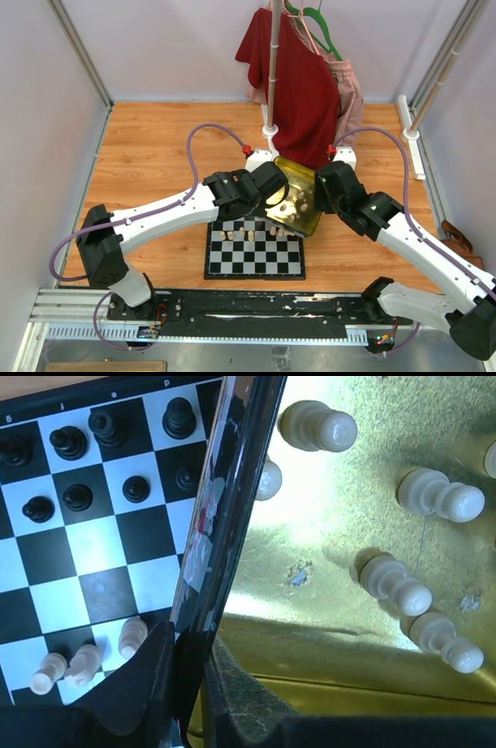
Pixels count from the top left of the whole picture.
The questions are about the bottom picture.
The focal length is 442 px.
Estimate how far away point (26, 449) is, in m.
0.255
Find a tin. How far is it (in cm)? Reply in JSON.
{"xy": [361, 569], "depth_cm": 16.4}
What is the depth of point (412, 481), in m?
0.150
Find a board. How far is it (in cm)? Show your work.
Location: (98, 543)
Opposite edges: (64, 388), (119, 630)
Apparent span = √((119 - 64)² + (630 - 388)²) = 248 px
Actual span ≈ 14.8 cm
Depth = focal length · actual span / apparent span = 442 · 14.8 / 248 = 26.4 cm
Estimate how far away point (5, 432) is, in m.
0.257
